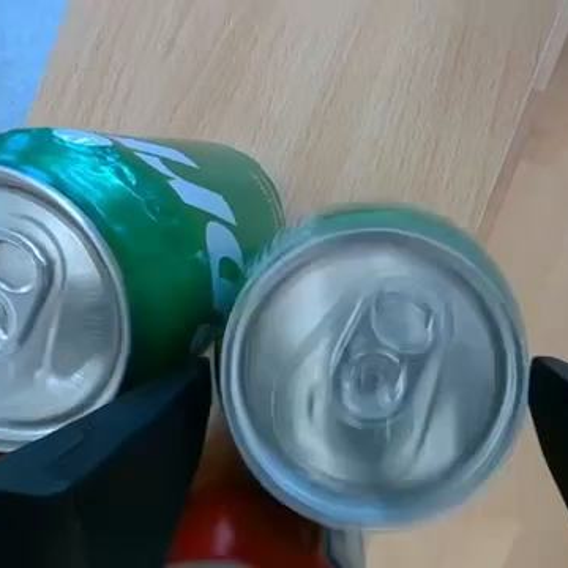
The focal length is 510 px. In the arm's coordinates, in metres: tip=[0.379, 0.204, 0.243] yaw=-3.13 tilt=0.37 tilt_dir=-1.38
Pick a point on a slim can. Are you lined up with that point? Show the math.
Slim can: at (376, 357)
Spot straight below the gripper: (362, 378)
Gap right in the image ≈ 0.002 m
Gap up in the image ≈ 0.007 m
Image right, in the arm's axes = (cos(yaw), sin(yaw)) = (cos(-3.13), sin(-3.13)) = (-1.000, -0.012)
Image up, in the arm's axes = (-sin(yaw), cos(yaw)) = (0.012, -1.000)
Move = gap right * image right + gap up * image up = 0.002 * (-1.000, -0.012) + 0.007 * (0.012, -1.000) = (-0.002, -0.007) m
Goal = tip + move = (0.379, 0.204) + (-0.002, -0.007) = (0.377, 0.197) m
Distance to move = sqrt((-0.002)^2 + (-0.007)^2) = 0.007 m
Lined up (within 0.02 m)? 0.007 < 0.02, so yes
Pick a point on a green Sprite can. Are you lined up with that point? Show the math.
Green Sprite can: at (56, 250)
Spot straight below the gripper: (362, 378)
Gap right in the image ≈ -0.055 m
Gap up in the image ≈ 0.027 m
Image right, in the arm's axes = (cos(yaw), sin(yaw)) = (cos(-3.13), sin(-3.13)) = (-1.000, -0.012)
Image up, in the arm's axes = (-sin(yaw), cos(yaw)) = (0.012, -1.000)
Move = gap right * image right + gap up * image up = -0.055 * (-1.000, -0.012) + 0.027 * (0.012, -1.000) = (0.055, -0.026) m
Goal = tip + move = (0.379, 0.204) + (0.055, -0.026) = (0.434, 0.178) m
Distance to move = sqrt(0.055^2 + (-0.026)^2) = 0.061 m
Lined up (within 0.02 m)? 0.061 >= 0.02, so no
